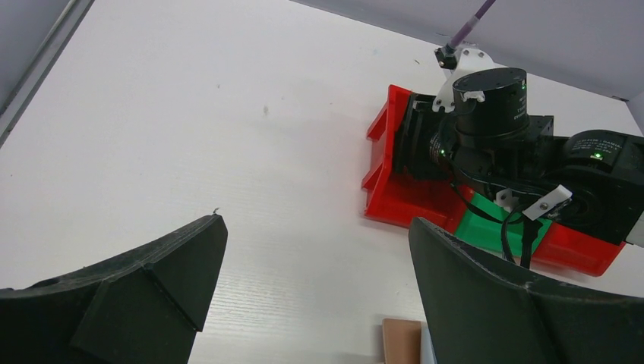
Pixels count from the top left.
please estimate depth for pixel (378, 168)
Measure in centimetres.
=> Roughly 40.0 centimetres.
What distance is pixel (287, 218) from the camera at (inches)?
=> Close to 15.7 inches.
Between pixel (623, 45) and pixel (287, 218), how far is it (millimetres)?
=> About 813 millimetres, straight-line.
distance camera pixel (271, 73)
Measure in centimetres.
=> 50.0 centimetres, roughly.
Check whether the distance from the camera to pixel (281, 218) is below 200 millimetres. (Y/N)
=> N
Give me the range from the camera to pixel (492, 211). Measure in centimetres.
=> Close to 38.3 centimetres.
